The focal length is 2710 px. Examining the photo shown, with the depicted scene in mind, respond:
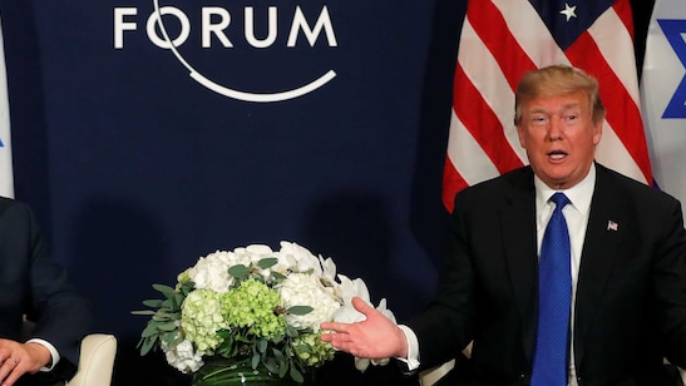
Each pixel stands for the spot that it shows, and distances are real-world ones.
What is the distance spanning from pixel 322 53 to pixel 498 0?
795mm

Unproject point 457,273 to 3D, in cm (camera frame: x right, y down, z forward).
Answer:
(32, 23, 768)

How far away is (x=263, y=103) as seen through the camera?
9823mm

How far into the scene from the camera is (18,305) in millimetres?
7675

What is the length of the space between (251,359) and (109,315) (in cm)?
288

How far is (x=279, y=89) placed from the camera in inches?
387

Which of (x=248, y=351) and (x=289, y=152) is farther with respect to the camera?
(x=289, y=152)

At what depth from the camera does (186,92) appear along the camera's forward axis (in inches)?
384

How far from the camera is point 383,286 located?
32.8 feet

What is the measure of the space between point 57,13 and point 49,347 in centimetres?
256

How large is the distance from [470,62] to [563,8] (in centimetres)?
37

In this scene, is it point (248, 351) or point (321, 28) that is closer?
point (248, 351)

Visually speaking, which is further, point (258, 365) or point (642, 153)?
point (642, 153)

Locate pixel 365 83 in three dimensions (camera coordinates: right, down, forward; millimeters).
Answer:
(82, -399, 9870)

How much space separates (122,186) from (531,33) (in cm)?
160

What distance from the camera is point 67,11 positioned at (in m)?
9.67

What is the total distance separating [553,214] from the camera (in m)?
7.53

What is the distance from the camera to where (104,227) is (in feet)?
32.2

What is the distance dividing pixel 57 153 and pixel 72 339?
7.79 feet

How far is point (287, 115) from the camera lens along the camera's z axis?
985 cm

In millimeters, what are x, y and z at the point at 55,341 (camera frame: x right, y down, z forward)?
(-783, 405, 7385)
